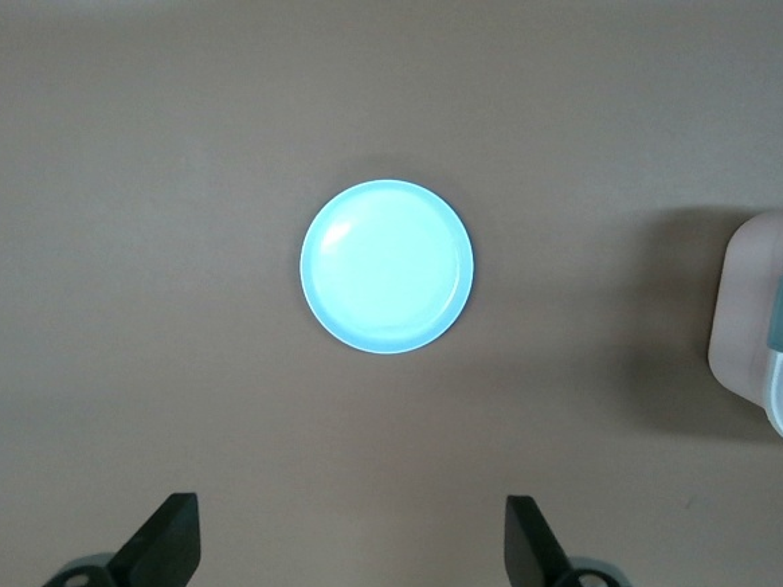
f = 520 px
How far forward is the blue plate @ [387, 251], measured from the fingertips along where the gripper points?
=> 41.9 centimeters
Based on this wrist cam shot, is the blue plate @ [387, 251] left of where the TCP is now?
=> No
